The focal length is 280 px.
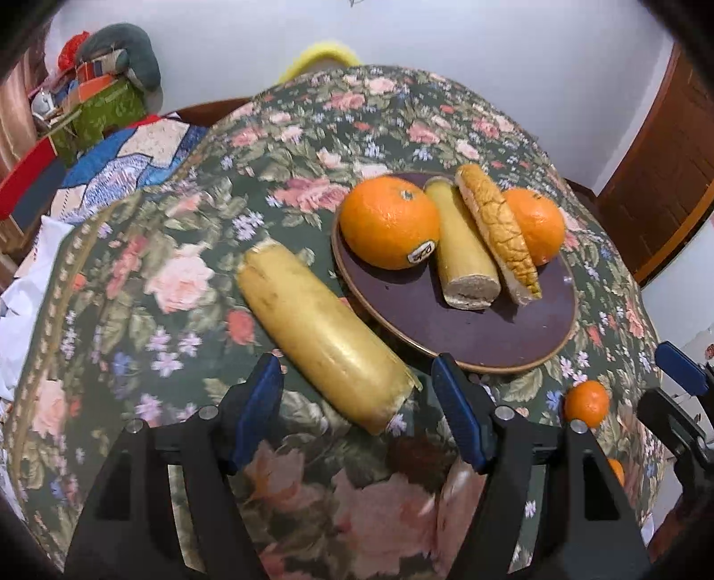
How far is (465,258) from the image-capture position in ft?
0.486

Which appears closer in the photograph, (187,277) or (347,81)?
(187,277)

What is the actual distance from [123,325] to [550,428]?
0.670 feet

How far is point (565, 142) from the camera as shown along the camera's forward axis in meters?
1.244

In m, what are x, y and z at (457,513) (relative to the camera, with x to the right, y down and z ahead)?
(0.049, 0.112, 0.095)

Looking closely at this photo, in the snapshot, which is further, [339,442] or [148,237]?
[148,237]

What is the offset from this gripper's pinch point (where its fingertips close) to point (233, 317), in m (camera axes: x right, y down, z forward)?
(-0.068, -0.019, 0.008)

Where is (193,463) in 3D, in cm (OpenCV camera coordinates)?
(-4.2, 4.5, 5.0)

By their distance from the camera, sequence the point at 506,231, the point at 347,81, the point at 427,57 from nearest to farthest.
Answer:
the point at 506,231
the point at 347,81
the point at 427,57

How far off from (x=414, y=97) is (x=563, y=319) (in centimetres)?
41.1

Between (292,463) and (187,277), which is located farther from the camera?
(187,277)

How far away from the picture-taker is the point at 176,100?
948 mm

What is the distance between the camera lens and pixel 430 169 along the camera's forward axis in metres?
0.282

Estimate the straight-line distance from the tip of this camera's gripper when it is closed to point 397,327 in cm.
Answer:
2.5

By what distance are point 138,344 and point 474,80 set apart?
158.3cm

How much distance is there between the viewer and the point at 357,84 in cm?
38.4

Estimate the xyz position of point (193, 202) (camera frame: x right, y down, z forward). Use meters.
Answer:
(-0.119, -0.062, 0.166)

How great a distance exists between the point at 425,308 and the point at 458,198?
8.9 cm

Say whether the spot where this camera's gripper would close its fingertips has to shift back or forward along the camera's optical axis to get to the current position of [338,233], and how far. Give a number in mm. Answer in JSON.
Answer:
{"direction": "forward", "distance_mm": 43}

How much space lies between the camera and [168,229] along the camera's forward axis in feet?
0.491

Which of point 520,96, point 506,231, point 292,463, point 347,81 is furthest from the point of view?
point 520,96

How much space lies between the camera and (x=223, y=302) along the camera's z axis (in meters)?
0.140

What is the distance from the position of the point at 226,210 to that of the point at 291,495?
0.183 meters

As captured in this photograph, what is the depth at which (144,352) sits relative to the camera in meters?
0.110

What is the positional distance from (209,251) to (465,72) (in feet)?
4.841

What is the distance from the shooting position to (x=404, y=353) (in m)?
0.148

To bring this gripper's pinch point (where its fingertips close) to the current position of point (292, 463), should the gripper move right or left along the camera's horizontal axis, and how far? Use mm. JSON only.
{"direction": "left", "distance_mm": 30}
